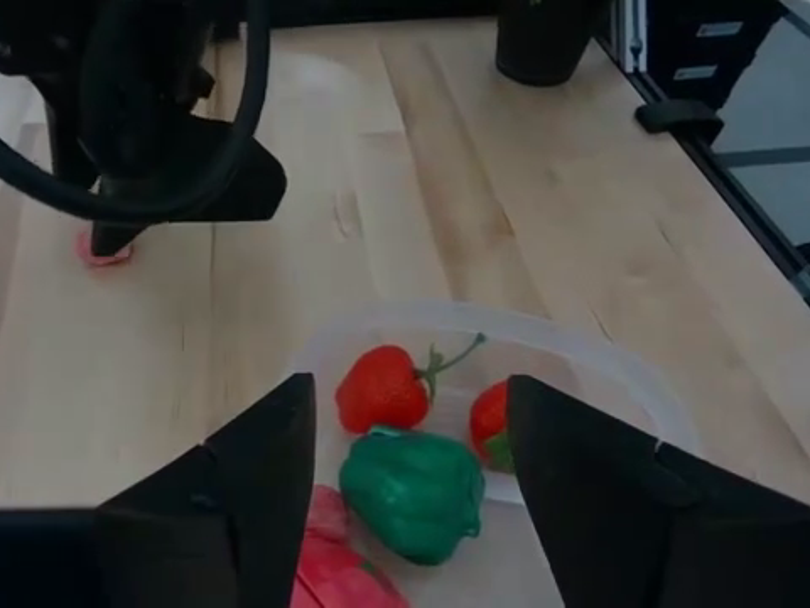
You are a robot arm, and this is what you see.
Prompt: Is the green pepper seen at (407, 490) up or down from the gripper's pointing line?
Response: down

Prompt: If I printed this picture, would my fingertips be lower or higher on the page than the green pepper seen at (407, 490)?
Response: higher

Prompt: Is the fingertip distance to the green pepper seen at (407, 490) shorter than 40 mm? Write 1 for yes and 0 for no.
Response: 0

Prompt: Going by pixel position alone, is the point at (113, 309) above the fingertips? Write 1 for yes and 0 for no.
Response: 1

